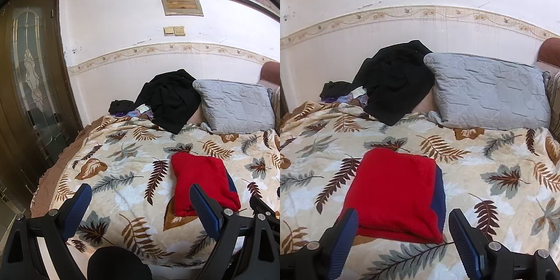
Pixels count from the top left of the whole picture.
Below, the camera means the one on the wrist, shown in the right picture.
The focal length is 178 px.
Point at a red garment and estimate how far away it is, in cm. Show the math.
Location: (395, 194)
Edges: (348, 188), (444, 202)
Size in the image = sqrt((444 - 348)**2 + (202 - 188)**2) = 97 px
True size ~ 19.7 cm
Depth = focal length * true size / size in the image = 178 * 19.7 / 97 = 36.2 cm
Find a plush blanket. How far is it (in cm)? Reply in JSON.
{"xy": [499, 168], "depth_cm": 47.8}
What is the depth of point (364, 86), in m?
0.908
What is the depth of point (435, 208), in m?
0.322
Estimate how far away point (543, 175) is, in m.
0.432
